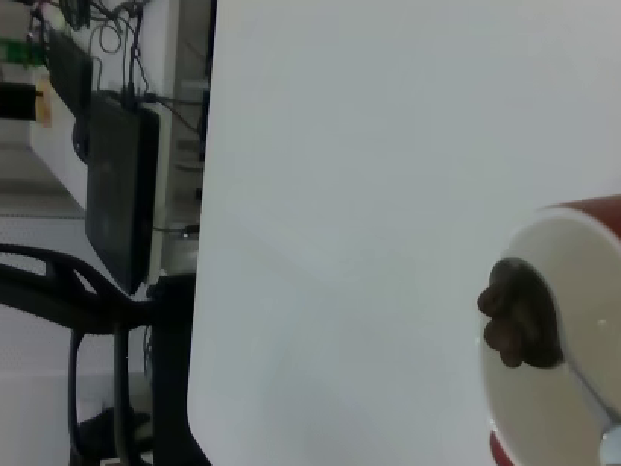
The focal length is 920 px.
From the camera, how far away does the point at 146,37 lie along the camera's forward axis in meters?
1.28

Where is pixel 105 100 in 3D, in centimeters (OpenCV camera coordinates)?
(-30.0, -19.3, 138.0)

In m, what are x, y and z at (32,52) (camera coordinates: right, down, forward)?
(-0.629, -0.408, 2.147)

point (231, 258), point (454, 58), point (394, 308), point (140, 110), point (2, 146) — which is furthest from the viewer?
point (2, 146)

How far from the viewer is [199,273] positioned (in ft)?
2.72

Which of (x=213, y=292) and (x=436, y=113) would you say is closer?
(x=436, y=113)

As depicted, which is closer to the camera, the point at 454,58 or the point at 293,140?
the point at 454,58

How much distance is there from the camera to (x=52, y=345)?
103.04 inches

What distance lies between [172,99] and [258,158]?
54.4 cm

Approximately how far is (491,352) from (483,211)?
0.16 m

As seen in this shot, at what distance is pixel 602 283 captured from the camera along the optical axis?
0.23 metres

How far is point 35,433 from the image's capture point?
273.1cm

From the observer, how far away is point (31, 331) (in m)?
2.58

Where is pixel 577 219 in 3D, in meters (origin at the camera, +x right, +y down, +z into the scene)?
(0.068, -0.003, 0.235)

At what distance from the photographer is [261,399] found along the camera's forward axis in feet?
2.26

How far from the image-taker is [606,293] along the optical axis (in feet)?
0.76

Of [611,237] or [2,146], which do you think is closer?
[611,237]

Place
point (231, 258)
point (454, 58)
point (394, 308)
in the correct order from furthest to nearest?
point (231, 258)
point (394, 308)
point (454, 58)

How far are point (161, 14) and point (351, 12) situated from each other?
2.353 feet

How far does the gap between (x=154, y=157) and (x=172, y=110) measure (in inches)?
2.64

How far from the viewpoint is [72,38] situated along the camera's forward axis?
69.24 inches

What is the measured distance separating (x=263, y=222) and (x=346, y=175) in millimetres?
143

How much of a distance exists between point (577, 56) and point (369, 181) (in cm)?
18.0
